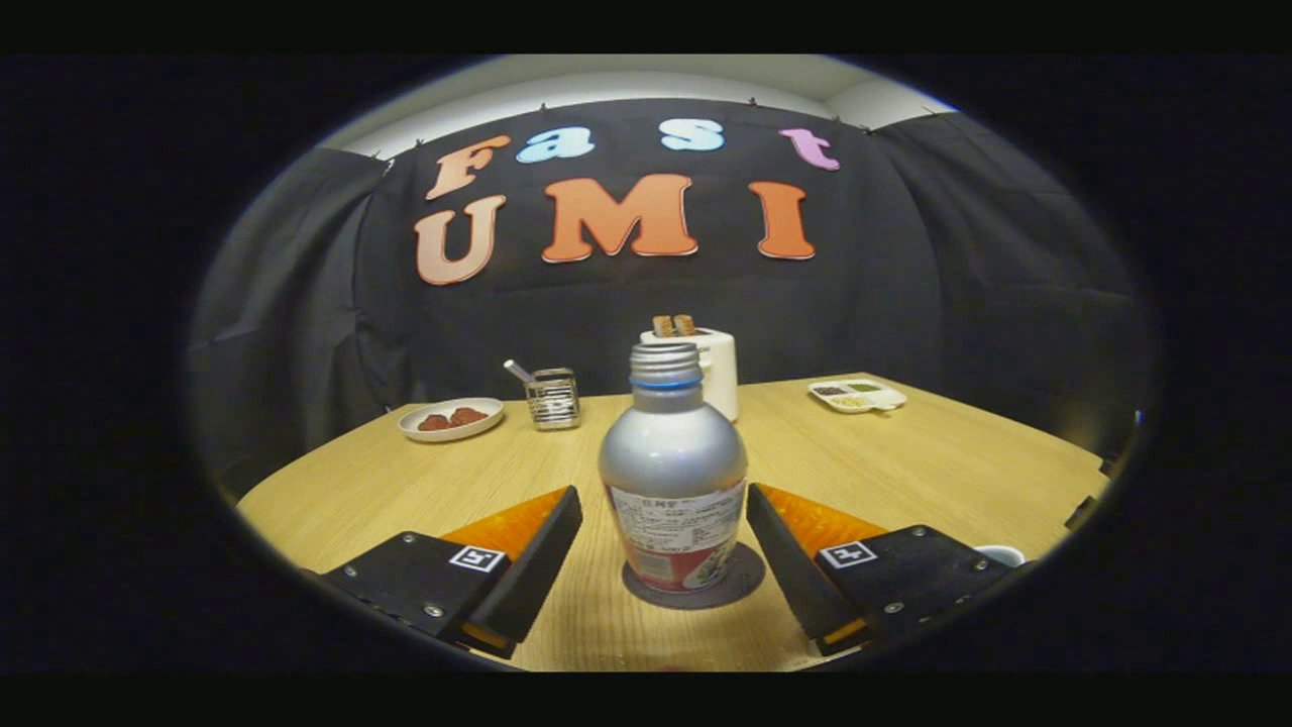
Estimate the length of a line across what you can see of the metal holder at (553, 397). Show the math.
Actual size ≈ 8.1 cm
Edge pixels: (529, 404), (578, 395)
Apparent size = sqrt((578 - 529)^2 + (404 - 395)^2) = 50 px
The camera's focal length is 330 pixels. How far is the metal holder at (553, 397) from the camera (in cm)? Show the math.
Depth = focal length * actual size / apparent size = 330 * 8.1 / 50 = 53.5 cm
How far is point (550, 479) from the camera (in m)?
0.350
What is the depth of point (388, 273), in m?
0.719
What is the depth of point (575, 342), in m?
0.794
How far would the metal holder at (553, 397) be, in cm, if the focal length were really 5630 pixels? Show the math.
Depth = focal length * actual size / apparent size = 5630 * 8.1 / 50 = 912.1 cm
